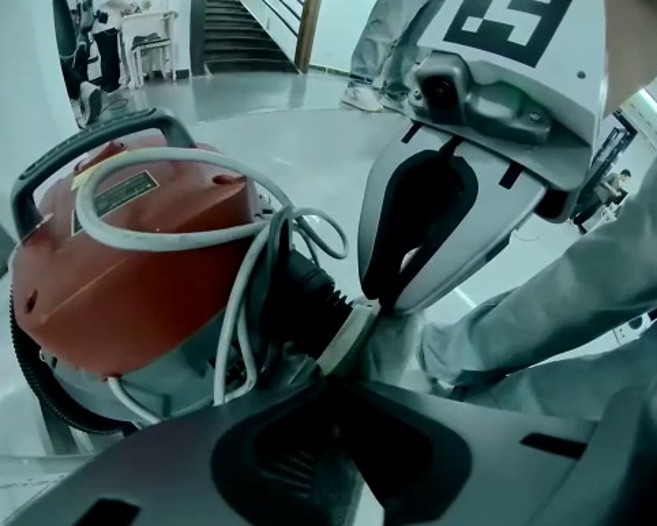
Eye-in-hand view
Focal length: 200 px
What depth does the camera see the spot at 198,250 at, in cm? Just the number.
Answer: 9.0
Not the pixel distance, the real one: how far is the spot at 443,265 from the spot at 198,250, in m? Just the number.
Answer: 0.116
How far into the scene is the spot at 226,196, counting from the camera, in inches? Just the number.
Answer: 3.9
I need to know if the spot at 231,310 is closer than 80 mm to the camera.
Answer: no
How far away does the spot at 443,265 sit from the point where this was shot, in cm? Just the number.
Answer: 8.9
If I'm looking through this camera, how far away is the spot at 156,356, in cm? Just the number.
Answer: 9.3
